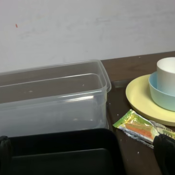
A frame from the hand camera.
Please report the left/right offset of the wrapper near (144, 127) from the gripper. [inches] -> right 4.6 in
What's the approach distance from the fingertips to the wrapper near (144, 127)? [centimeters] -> 16.0 cm
